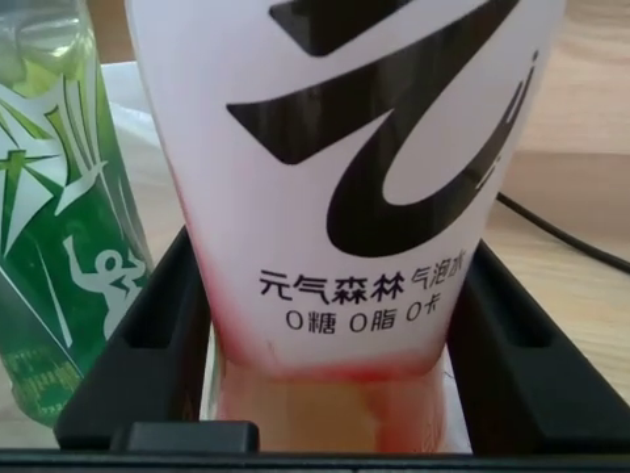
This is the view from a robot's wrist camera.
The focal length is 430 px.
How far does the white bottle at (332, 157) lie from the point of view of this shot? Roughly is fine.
57 mm or so.

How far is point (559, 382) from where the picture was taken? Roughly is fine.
About 74 mm.

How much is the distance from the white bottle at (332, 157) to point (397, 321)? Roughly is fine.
Roughly 36 mm.

